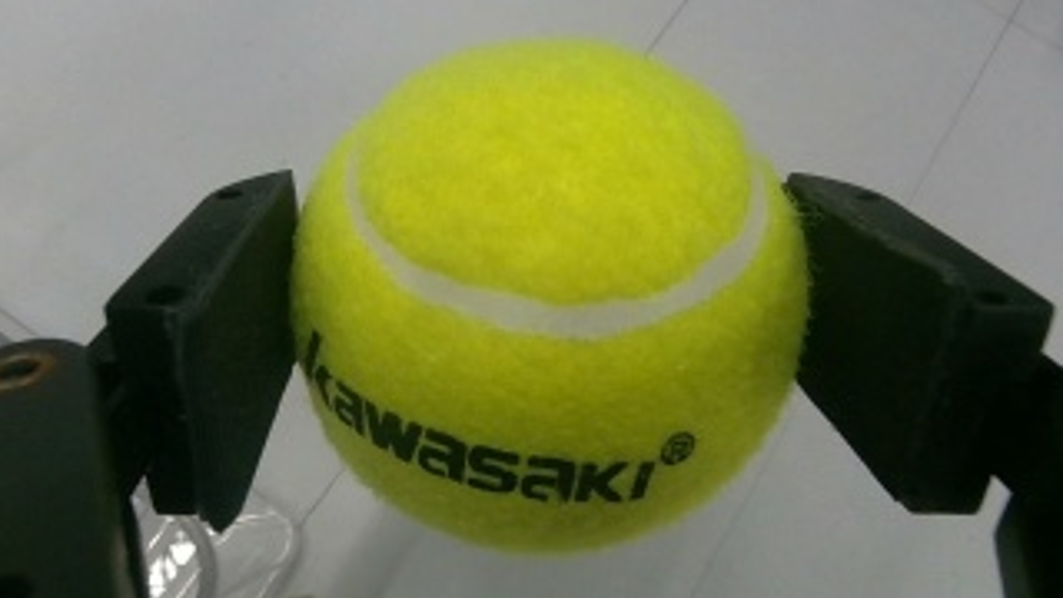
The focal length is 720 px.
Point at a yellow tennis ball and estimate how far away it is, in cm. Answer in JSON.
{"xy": [553, 294], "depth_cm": 8.0}
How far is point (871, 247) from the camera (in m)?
0.088
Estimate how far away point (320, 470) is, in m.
0.183
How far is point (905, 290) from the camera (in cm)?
8.3
